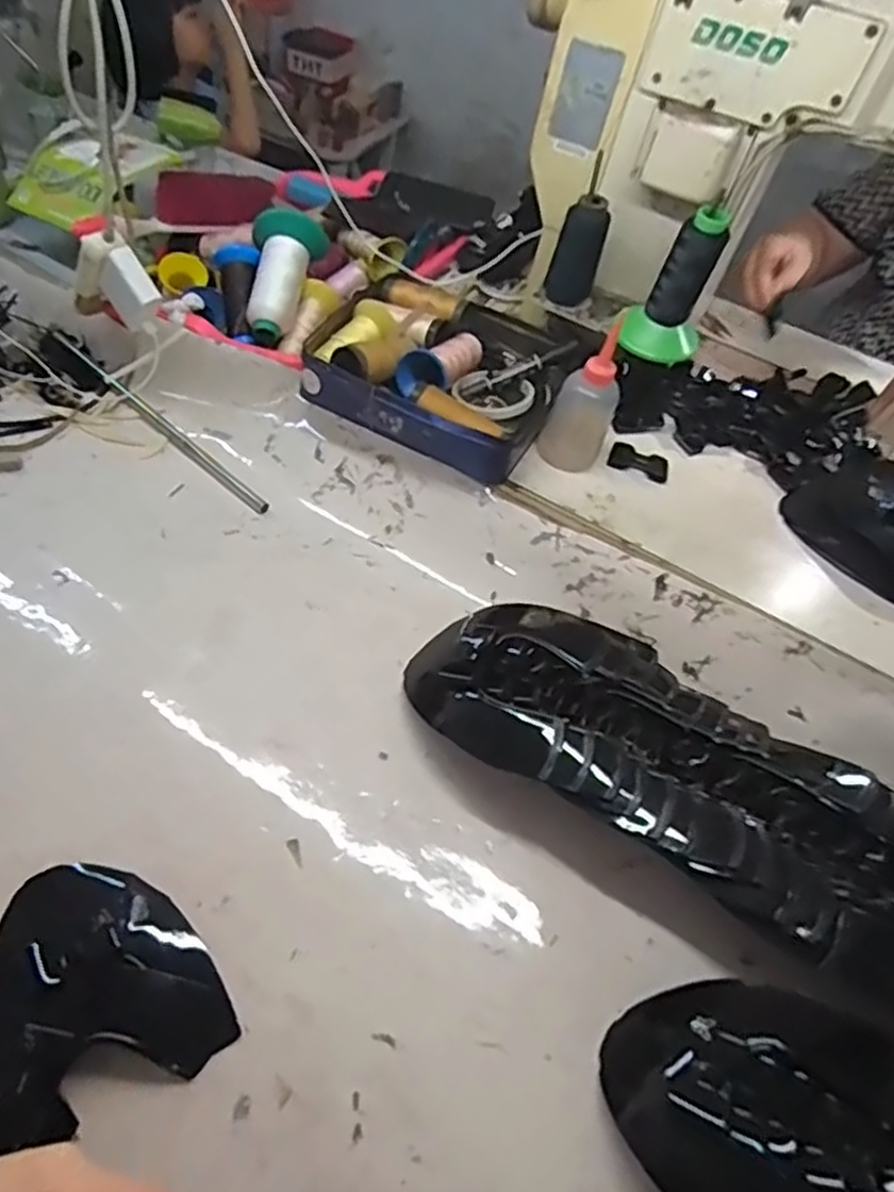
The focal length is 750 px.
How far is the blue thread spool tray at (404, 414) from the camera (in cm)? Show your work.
Endpoints: (308, 352), (525, 454)
Real size ≈ 27.1 cm
Apparent size = √((525 - 308)² + (454 - 352)²) = 240 px
Depth = focal length × real size / apparent size = 750 × 27.1 / 240 = 84.7 cm
